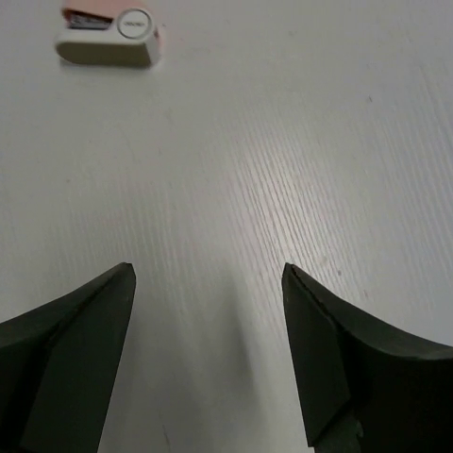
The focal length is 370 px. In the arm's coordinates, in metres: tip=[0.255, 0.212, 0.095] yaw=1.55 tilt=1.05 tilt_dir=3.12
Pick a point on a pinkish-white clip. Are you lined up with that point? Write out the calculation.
Pinkish-white clip: at (109, 36)
Spot straight below the gripper: (211, 279)
Error right in the picture ≈ -0.063 m
Error up in the picture ≈ 0.146 m
Picture right, in the arm's axes = (cos(yaw), sin(yaw)) = (cos(1.55), sin(1.55)) = (0.021, 1.000)
Picture up, in the arm's axes = (-sin(yaw), cos(yaw)) = (-1.000, 0.021)
Move = error right * picture right + error up * picture up = -0.063 * (0.021, 1.000) + 0.146 * (-1.000, 0.021) = (-0.147, -0.060) m
Goal = tip + move = (0.255, 0.212) + (-0.147, -0.060) = (0.108, 0.152) m
Distance to move = sqrt((-0.147)^2 + (-0.060)^2) = 0.159 m
Lined up (within 0.02 m)? 0.159 >= 0.02, so no
